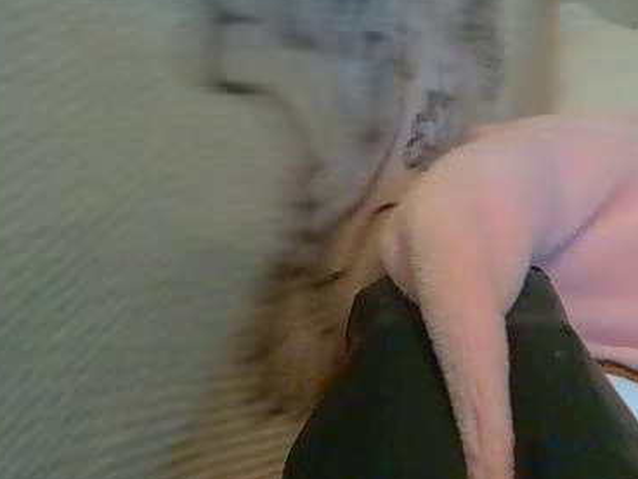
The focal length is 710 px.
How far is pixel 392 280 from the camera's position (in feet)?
0.258

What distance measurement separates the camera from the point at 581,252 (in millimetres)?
104

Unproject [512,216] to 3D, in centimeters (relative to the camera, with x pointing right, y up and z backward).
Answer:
(2.4, 0.3, -8.6)

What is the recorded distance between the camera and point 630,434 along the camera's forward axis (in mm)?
60

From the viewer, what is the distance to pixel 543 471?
0.058m

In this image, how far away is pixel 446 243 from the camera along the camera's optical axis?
77 mm

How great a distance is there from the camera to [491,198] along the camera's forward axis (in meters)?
0.087

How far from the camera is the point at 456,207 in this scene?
0.083 m

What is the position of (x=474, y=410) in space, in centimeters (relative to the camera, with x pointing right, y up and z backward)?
(1.4, -1.5, -6.3)

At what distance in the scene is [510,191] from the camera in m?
0.091

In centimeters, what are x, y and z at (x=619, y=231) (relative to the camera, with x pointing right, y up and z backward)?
(4.7, 0.1, -10.8)

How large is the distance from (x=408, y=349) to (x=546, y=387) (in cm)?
1.4

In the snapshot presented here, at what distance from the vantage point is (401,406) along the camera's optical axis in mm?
64
